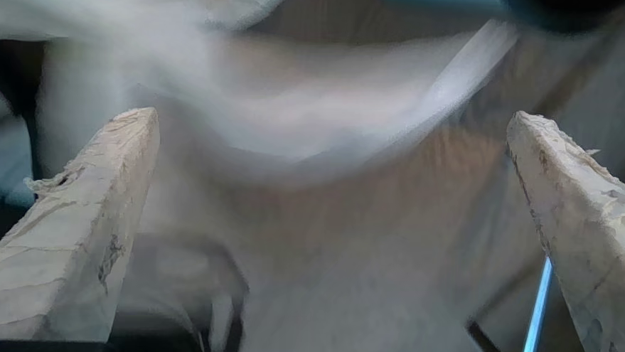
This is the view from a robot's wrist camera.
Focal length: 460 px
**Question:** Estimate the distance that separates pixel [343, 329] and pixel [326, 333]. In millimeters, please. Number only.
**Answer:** 39

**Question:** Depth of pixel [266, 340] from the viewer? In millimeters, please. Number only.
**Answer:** 1024

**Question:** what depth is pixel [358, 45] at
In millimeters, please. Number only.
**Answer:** 740

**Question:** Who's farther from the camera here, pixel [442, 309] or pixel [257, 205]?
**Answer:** pixel [442, 309]

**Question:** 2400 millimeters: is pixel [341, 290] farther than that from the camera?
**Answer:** no

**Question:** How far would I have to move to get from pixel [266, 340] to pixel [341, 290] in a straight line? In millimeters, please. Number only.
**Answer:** 199

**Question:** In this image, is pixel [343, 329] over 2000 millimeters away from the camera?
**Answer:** no

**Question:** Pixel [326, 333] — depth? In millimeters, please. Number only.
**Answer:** 1061

